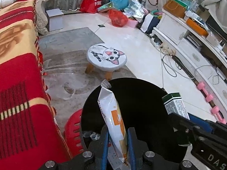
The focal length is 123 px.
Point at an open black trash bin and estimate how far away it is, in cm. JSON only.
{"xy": [147, 99], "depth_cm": 27.3}
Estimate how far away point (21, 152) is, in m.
0.111
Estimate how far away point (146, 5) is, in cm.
138.2
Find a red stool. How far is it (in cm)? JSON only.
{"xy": [73, 129], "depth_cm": 40.7}
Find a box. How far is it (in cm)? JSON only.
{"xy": [175, 104], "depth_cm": 15.5}
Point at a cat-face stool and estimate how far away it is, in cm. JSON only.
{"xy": [106, 56], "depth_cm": 74.3}
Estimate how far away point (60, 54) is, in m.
0.877
